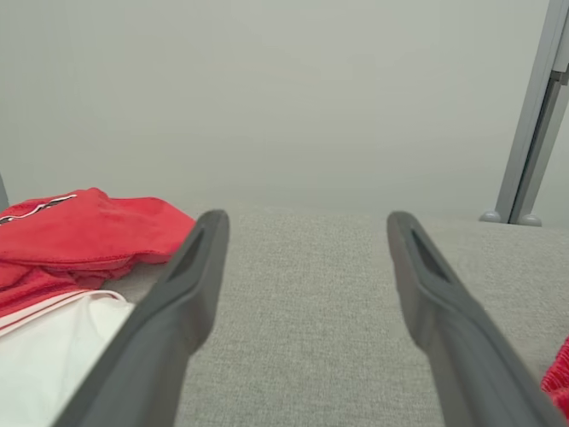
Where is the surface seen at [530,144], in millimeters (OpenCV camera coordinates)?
(410, -113, 655)

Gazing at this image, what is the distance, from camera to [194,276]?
3.28 inches

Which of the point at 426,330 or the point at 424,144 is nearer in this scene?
the point at 426,330

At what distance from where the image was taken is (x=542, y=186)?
67.3cm

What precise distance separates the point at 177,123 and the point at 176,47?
0.128m

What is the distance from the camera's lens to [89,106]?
0.752 metres

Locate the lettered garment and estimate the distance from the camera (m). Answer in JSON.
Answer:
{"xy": [14, 275], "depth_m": 0.277}

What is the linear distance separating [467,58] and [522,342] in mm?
482

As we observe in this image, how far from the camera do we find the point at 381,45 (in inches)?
24.32

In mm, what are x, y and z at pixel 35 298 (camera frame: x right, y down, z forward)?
(-160, 55, 281)

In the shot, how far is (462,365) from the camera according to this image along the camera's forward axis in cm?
6.7

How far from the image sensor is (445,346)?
2.81 inches

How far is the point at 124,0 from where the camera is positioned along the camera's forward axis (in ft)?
2.151

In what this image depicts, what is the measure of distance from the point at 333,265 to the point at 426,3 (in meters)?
0.451

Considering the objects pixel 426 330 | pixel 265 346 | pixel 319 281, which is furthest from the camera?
pixel 319 281

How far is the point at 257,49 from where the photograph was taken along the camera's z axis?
0.655 metres

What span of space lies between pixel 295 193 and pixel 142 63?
33.8cm

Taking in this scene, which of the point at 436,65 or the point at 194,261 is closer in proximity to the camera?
the point at 194,261
